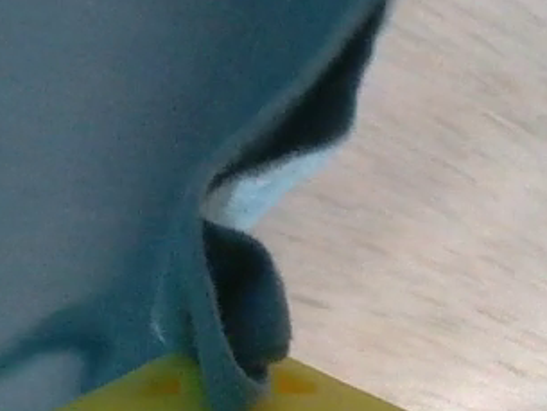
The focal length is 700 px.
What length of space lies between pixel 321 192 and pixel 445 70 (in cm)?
5.2

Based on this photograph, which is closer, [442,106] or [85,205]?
[442,106]

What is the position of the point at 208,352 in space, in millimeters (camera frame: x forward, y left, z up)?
(87, 8, -18)

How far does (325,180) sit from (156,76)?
0.063 meters

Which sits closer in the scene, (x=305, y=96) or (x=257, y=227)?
(x=305, y=96)

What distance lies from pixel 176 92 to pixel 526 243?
0.366ft

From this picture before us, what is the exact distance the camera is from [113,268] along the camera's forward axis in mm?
245

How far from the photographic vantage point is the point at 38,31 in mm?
225

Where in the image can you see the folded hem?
[241, 309]

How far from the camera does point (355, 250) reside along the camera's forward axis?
218 mm

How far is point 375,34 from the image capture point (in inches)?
7.66

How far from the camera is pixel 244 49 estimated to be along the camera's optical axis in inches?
8.31

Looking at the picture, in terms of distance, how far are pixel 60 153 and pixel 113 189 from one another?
0.90 inches

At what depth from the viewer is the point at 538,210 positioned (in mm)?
195

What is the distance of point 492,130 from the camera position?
19.2 centimetres

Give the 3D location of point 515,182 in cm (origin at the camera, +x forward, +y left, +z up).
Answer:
(19.5, -6.5, 0.7)

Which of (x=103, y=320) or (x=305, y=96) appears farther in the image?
(x=103, y=320)

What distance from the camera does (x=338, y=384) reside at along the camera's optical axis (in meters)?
0.082
